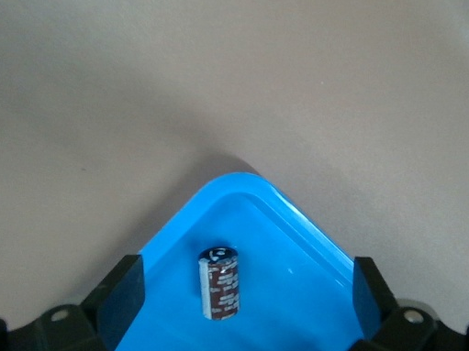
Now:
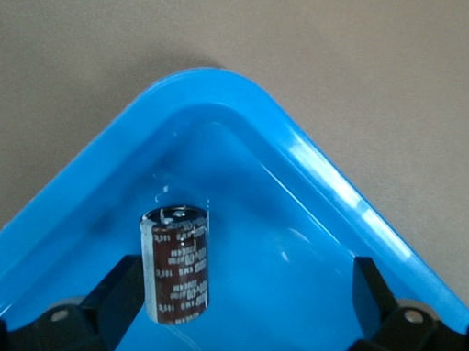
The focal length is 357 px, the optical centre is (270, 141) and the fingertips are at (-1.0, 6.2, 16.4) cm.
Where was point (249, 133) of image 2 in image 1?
[263, 205]
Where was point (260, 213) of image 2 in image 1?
[273, 252]
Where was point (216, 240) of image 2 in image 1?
[245, 269]
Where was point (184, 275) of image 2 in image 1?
[226, 290]
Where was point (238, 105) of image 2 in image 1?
[256, 192]
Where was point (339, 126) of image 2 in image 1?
[319, 195]
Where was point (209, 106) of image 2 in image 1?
[239, 193]
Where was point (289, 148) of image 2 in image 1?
[288, 216]
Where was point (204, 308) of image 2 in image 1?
[237, 310]
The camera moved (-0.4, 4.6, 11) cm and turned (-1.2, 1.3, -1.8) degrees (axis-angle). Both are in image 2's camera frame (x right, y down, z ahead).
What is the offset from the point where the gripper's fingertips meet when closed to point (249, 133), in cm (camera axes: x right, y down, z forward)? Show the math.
Same point in image 1: (263, 205)
Lens distortion: small
Corrected for the turn = (263, 205) rotated by (1.2, -1.3, 1.8) degrees = (253, 197)
Disparity in y = 197 - 133 = 64 px
Pixels from centre = 197 - 141 = 56 px
Depth = (focal length * move down - pixels from centre * move ahead) / disparity = (357 * 4.6 - 56 * 11) / 64 = (1642.2 - 616) / 64 = 1026.2 / 64 = 16.0 cm
Right of the camera = (x - centre x) * depth / focal length = (249 - 270) * 16.0 / 357 = -0.9 cm
Down from the camera = (y - centre y) * depth / focal length = (133 - 141) * 16.0 / 357 = -0.4 cm
From the fingertips = (right, down, depth) - fingertips = (-0.9, -0.4, 16.0) - (-1.0, 6.2, 16.4) = (0.1, -6.6, -0.4) cm
Between the fingers? no
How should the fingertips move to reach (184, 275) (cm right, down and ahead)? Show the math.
Same point in image 1: (226, 290)
Lens distortion: small
Corrected for the turn = (226, 290) rotated by (1.2, -1.3, 1.8) degrees = (214, 280)
Disparity in x = 214 - 184 = 30 px
Pixels from centre = 214 - 270 = -56 px
Depth = (focal length * move right - pixels from centre * move ahead) / disparity = (357 * (-0.4) - (-56) * 11) / 30 = (-142.8 - (-616)) / 30 = 473.2 / 30 = 15.8 cm
Right of the camera = (x - centre x) * depth / focal length = (184 - 270) * 15.8 / 357 = -3.8 cm
Down from the camera = (y - centre y) * depth / focal length = (275 - 141) * 15.8 / 357 = 5.9 cm
From the fingertips = (right, down, depth) - fingertips = (-3.8, 5.9, 15.8) - (-1.0, 6.2, 16.4) = (-2.8, -0.3, -0.6) cm
Between the fingers? maybe
